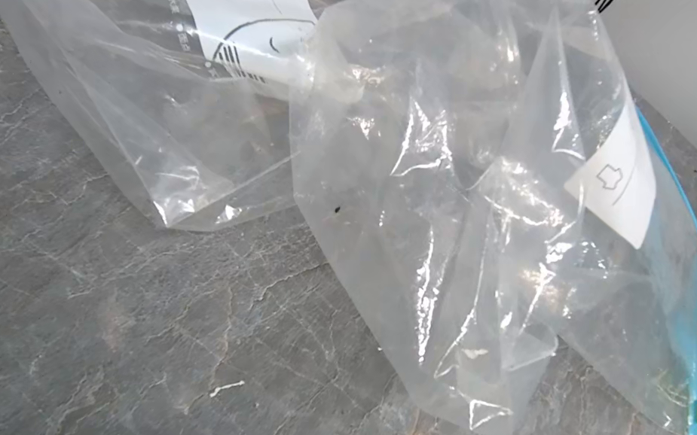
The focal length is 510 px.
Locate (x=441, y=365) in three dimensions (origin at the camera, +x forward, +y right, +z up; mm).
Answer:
(182, 35, -52)

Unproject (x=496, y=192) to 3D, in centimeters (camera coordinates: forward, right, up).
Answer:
(20.2, 6.0, 0.9)

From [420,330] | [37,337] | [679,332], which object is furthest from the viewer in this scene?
[679,332]

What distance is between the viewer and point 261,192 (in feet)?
0.870

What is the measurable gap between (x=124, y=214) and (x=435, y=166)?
0.507 ft

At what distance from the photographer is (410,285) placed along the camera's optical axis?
19.5cm

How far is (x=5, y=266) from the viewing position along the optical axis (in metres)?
0.222

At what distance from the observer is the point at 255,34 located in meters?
0.291

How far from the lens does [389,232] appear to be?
0.203 meters

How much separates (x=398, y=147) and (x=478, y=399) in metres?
0.096

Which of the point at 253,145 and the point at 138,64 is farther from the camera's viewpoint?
the point at 253,145

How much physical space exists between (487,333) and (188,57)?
201mm

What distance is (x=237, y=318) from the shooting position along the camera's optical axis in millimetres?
242

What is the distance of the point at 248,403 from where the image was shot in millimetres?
220

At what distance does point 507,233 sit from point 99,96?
0.585 feet

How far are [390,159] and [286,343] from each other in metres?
0.098

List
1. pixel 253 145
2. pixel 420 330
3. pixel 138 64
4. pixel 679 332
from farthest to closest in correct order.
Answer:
pixel 679 332 → pixel 253 145 → pixel 138 64 → pixel 420 330

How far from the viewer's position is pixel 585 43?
0.666 ft

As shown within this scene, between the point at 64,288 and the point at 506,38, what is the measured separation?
209 mm

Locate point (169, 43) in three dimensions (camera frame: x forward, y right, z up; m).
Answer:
(0.273, -0.090, 0.082)

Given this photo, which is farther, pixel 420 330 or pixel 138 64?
pixel 138 64

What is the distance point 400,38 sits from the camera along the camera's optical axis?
21.2 centimetres

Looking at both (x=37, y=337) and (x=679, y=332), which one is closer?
(x=37, y=337)
